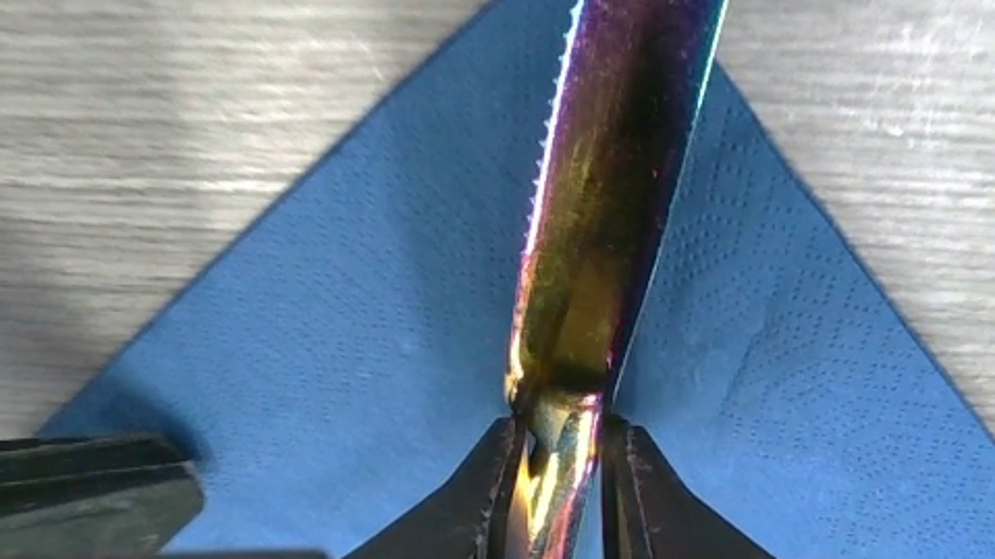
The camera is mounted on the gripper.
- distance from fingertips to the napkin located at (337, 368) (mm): 47
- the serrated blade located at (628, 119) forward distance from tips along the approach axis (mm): 13
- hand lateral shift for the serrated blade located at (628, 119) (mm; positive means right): 8
